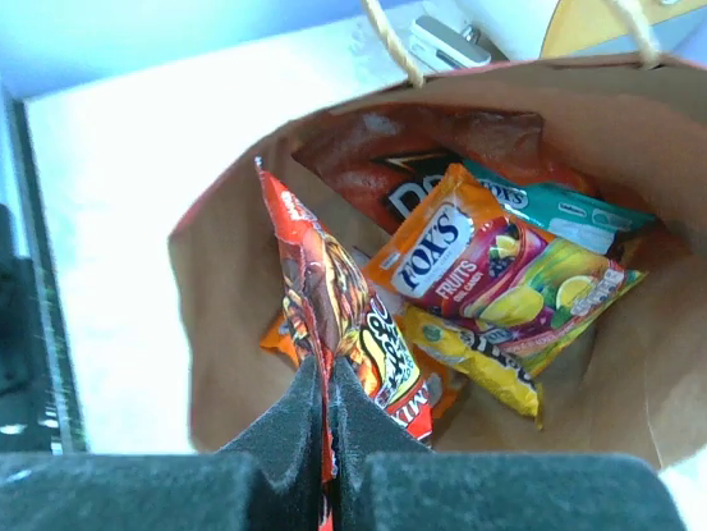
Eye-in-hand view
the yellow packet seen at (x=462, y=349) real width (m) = 0.030
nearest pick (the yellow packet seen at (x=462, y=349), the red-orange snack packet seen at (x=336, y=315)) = red-orange snack packet
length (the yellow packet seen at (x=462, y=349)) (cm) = 11.6
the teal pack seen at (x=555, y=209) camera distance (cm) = 32.9
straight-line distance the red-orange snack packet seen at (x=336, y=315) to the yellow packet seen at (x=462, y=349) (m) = 0.245
